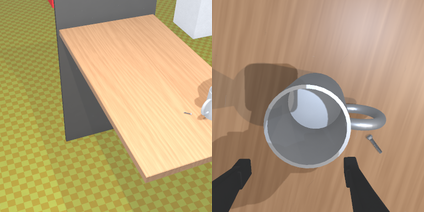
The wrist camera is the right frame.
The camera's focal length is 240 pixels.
Where along the depth axis is the bolt at (373, 143), counting from the camera?
1. 29.3 cm
2. 15.2 cm
Answer: 1. 29.3 cm
distance pixel (261, 0) and the mug at (314, 121)
1. 4.6 cm
2. 14.9 cm
3. 8.3 cm
4. 26.6 cm
Answer: 2. 14.9 cm
I need to know which of pixel (261, 0) and pixel (326, 157) is farther from the camera.
1. pixel (261, 0)
2. pixel (326, 157)
Answer: 1. pixel (261, 0)
Estimate how far from the lens the mug at (314, 121) is.
1. 58.0 cm
2. 115.1 cm
3. 29.2 cm
Answer: 3. 29.2 cm
How far away does pixel (283, 111) sit from the point where this was shot?
1. 25.8 cm
2. 17.7 cm
Answer: 1. 25.8 cm
What distance separates pixel (388, 152) from the camera?
1. 30.0 cm
2. 239.8 cm
3. 60.0 cm
4. 120.0 cm
Answer: 1. 30.0 cm
Depth estimate for pixel (413, 25), please.
1. 7.6 cm
2. 14.2 cm
3. 26.6 cm
Answer: 3. 26.6 cm
